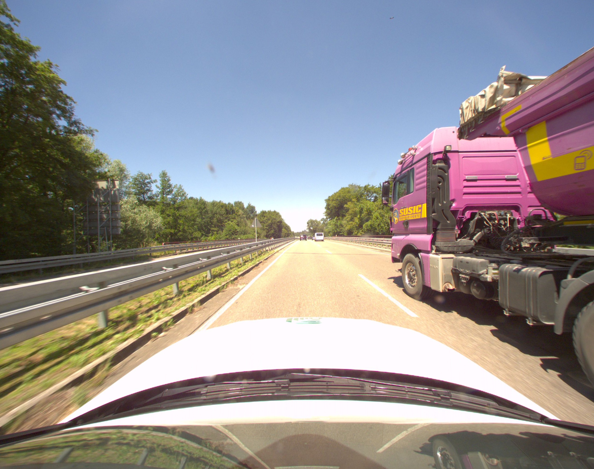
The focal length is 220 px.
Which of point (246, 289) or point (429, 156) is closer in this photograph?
point (429, 156)

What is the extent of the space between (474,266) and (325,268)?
20.1 ft

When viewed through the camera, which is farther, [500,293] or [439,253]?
[439,253]

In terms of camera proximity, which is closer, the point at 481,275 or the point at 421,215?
the point at 481,275

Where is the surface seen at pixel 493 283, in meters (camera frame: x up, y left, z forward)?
(-0.71, -2.77, 3.20)

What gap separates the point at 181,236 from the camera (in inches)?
1840

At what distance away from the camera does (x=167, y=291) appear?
17.9 feet

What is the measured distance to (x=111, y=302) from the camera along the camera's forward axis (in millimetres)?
3225

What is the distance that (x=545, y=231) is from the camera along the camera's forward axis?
11.0 ft

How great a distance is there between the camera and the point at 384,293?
535cm

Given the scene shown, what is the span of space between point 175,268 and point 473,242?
6.61 meters

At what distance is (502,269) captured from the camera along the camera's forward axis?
10.1 feet

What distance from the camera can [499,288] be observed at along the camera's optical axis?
10.5 feet

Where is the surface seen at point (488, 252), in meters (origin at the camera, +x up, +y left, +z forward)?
(-0.30, -3.00, 3.56)

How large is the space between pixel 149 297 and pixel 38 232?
46.3 feet

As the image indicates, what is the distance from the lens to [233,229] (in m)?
74.9

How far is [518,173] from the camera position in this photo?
3569 millimetres

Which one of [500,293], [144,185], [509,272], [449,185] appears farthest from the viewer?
[144,185]

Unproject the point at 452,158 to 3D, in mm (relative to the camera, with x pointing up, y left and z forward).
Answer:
(1245, -2550, 3760)

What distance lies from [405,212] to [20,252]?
725 inches

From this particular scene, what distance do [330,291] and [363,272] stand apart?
297 cm

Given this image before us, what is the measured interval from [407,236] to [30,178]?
27348mm

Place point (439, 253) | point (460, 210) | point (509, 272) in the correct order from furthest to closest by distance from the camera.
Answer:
1. point (439, 253)
2. point (460, 210)
3. point (509, 272)
